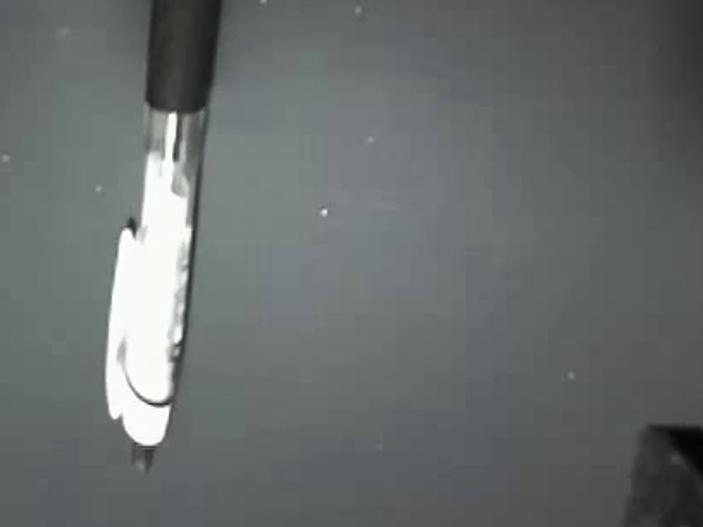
Question: Point <695, 235> is how far from the pen at pixel <173, 135> (metres)?
Answer: 0.096

Question: camera to the pen at pixel <173, 135> distance pls
In metres, please.
Answer: 0.241

Question: Need the farther of point <593, 433> and point <531, 66> from the camera.
Answer: point <593, 433>

Question: Determine whether point <61, 396> is positioned at a distance of less than 0.1 metres from the camera. Write 1 for yes and 0 for no.
Answer: 0

Question: Between point <593, 433> and point <448, 341>, what's the distance (metres)?
Answer: 0.036

Question: distance point <531, 66> and point <600, 474>
In metres, please.
Answer: 0.093

